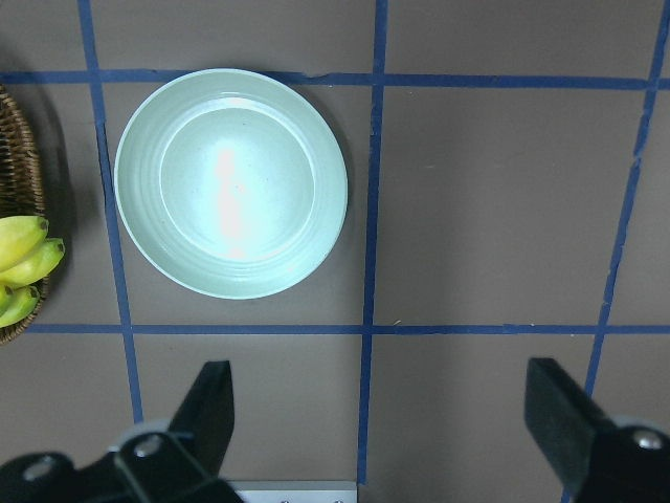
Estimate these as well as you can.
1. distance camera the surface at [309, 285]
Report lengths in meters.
0.474 meters.
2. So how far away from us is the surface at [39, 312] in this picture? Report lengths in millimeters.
475 millimeters.
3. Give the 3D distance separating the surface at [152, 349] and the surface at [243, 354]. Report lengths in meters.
0.091 meters.
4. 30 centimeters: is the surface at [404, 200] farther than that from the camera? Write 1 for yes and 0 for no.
1
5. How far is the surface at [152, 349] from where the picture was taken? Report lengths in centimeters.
49.2 centimeters.
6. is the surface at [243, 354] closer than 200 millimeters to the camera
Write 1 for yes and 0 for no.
0
